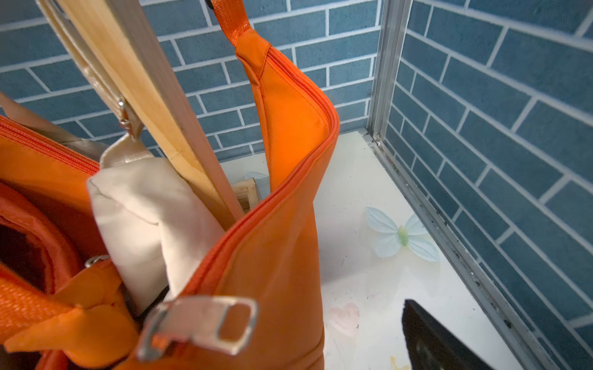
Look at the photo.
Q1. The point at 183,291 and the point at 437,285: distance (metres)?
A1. 0.305m

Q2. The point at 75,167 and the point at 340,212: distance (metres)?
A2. 0.314m

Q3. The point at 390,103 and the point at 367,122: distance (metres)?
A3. 0.071m

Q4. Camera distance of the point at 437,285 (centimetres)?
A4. 26.6cm

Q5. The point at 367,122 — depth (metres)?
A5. 0.526m

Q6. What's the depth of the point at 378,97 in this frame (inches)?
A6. 18.3in

